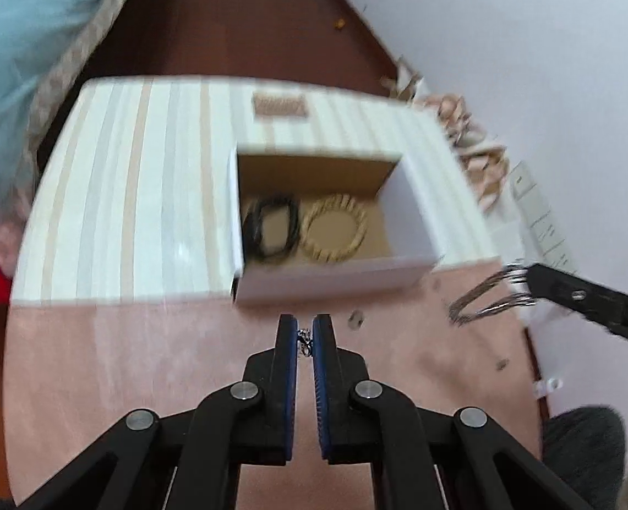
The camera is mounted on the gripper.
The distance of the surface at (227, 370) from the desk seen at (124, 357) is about 89 millimeters.
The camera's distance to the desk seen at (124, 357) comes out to 242 millimeters.
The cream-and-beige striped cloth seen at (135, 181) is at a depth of 316 millimeters.
